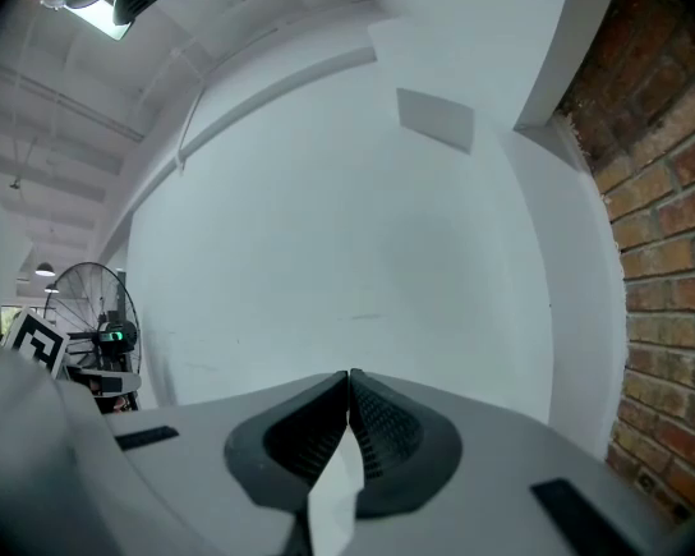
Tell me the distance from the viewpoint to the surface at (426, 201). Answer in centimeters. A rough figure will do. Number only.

46

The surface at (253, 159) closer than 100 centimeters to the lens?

Yes

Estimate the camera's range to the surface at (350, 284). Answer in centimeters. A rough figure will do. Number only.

50

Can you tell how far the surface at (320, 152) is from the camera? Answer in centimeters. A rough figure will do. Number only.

57

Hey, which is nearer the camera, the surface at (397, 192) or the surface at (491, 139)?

surface at (491, 139)

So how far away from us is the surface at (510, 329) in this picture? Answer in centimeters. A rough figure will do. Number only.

36

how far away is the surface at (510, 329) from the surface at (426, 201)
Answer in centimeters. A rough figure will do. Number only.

38

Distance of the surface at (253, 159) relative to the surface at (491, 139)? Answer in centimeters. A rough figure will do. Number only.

81

